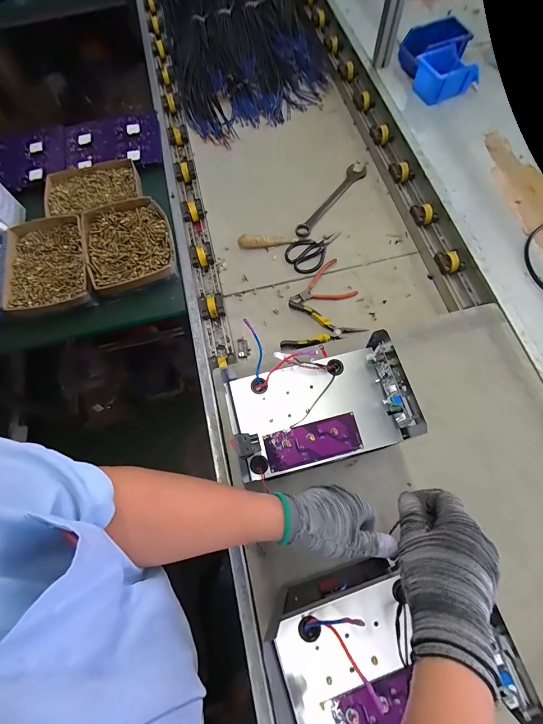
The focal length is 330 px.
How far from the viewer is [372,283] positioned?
0.794 m

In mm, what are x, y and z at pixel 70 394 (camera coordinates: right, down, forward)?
(-778, 127, 1258)

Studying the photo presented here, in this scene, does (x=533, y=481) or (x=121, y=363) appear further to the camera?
(x=121, y=363)

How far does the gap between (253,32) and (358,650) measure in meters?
1.857

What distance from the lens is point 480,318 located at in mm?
666

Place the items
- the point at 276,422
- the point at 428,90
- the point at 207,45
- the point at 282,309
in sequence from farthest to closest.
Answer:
1. the point at 207,45
2. the point at 428,90
3. the point at 282,309
4. the point at 276,422

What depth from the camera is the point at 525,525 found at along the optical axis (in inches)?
20.84

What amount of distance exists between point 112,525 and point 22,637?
143mm

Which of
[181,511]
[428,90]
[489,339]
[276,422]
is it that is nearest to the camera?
[181,511]

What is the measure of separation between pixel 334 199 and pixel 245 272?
1.112ft

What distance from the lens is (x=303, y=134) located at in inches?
39.73

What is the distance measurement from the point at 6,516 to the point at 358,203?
951 millimetres

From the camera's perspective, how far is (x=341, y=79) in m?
1.073

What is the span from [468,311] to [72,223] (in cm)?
88.1

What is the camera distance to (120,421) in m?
1.350

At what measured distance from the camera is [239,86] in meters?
1.115

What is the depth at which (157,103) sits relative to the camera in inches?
37.85

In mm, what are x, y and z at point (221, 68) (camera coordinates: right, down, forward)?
(-179, -1042, 1156)

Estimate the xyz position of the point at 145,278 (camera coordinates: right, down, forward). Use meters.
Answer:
(-0.256, -0.170, 0.662)

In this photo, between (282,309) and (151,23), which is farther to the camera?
(151,23)

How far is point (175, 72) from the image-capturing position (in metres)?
1.146

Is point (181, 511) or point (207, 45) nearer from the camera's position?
point (181, 511)

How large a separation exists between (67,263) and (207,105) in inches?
32.87
